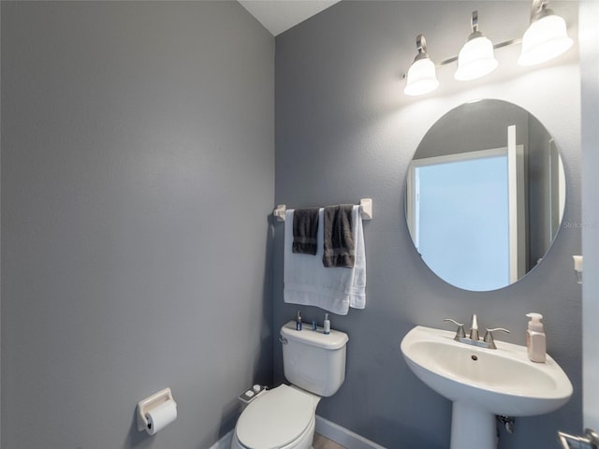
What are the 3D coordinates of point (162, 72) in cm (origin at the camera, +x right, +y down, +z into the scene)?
(-64, -71, 115)

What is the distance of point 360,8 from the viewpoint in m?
1.43

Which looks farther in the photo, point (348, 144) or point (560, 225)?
point (348, 144)

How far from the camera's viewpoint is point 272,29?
1.74m

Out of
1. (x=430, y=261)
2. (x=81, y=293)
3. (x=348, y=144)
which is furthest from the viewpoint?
(x=348, y=144)

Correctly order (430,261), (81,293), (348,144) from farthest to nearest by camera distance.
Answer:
1. (348,144)
2. (430,261)
3. (81,293)

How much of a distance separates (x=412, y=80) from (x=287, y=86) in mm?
890

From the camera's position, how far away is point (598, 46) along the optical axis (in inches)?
17.6

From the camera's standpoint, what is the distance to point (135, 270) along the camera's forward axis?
1.06 meters

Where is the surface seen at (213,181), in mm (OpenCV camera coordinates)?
(-474, -241, 1375)

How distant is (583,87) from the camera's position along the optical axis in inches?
20.8

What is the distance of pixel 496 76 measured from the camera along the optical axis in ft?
3.58

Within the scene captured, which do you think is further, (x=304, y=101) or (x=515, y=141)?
(x=304, y=101)

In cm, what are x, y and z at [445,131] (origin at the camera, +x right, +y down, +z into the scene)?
(71, -45, 120)

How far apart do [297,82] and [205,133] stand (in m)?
0.78

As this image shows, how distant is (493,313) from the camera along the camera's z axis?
1.09m

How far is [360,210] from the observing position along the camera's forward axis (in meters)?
1.39

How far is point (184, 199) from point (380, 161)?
105 cm

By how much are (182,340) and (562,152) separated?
1.84 m

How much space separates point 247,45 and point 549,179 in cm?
174

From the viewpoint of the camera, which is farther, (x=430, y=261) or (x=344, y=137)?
(x=344, y=137)

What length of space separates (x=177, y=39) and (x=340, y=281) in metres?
1.49

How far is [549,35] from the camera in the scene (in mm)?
889
